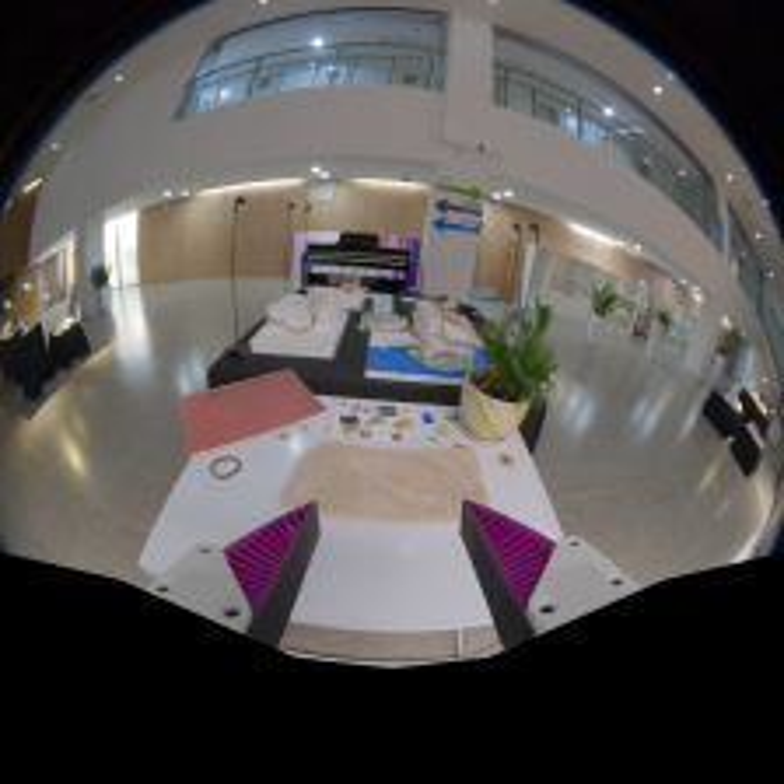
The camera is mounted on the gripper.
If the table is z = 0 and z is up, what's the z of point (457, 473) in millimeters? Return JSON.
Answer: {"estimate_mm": 22}
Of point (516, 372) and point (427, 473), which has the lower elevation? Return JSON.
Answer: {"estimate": "point (427, 473)"}
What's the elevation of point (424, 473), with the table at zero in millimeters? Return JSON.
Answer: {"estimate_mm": 20}
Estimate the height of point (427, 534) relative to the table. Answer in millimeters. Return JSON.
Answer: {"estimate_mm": 0}
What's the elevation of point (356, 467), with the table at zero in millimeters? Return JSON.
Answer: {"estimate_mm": 0}
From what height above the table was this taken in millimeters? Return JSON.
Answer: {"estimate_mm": 481}
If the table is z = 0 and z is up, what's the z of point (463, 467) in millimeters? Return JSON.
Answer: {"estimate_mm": 24}
